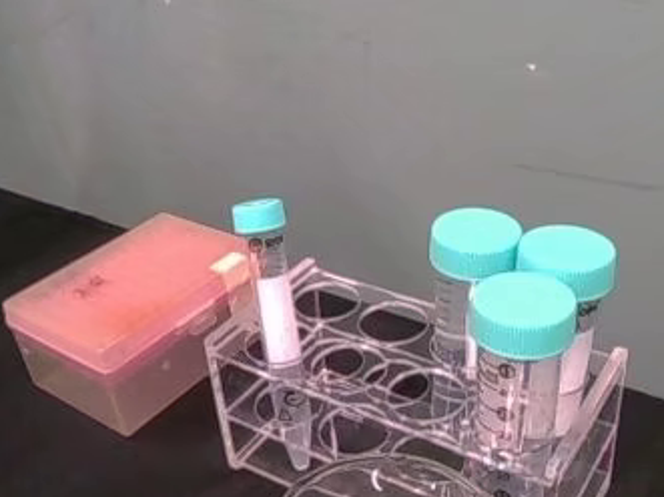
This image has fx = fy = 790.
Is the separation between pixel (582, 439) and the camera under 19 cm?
nope

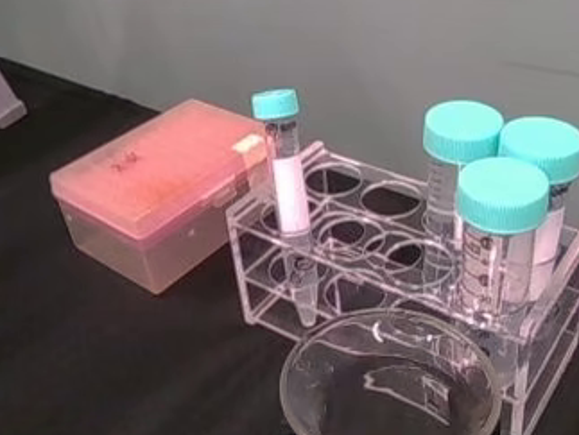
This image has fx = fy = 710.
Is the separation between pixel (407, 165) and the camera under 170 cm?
yep

